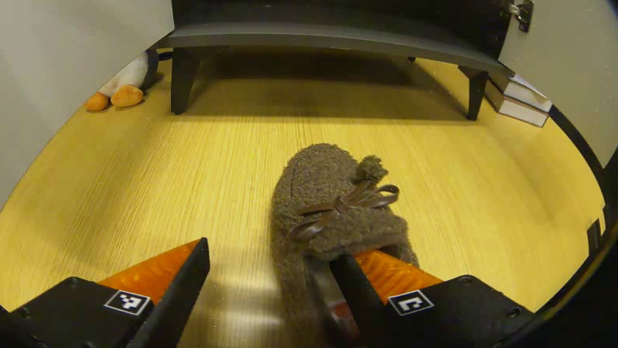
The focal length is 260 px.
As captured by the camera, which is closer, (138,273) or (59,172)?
(138,273)

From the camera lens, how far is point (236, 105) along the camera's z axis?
298 mm

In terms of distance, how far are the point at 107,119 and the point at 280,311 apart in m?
0.333

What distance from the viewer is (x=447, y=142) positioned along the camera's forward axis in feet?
0.993

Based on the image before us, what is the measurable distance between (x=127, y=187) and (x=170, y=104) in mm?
150

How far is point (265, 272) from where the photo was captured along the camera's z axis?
179 mm

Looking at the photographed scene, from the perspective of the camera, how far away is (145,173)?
0.216 metres

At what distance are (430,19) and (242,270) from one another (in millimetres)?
557

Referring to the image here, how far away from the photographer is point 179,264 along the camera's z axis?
0.365 ft

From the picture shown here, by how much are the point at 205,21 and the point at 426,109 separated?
33.6cm

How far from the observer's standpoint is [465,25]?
0.977ft

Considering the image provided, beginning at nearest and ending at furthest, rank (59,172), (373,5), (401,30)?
(59,172) < (401,30) < (373,5)

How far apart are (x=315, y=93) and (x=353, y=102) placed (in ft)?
0.181

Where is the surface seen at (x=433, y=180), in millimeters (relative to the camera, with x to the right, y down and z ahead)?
(140, 14, 261)

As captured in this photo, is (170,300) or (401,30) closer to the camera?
(170,300)

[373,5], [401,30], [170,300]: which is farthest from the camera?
[373,5]

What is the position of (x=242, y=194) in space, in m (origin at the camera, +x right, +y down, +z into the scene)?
(-0.059, 0.022, 0.221)

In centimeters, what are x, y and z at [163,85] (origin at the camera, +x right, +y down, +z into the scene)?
(-21.9, -14.7, 31.1)

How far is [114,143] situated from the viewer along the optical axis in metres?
0.232

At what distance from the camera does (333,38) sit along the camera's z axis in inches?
8.51

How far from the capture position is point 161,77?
0.324 m

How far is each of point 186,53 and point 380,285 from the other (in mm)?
286
